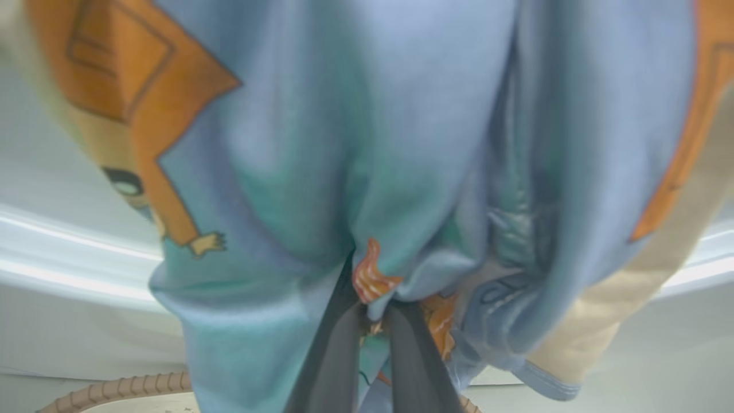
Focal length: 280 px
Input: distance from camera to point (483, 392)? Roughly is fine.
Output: 33 cm
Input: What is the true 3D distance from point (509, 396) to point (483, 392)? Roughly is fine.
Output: 4 cm
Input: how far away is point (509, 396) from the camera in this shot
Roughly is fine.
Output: 34 cm
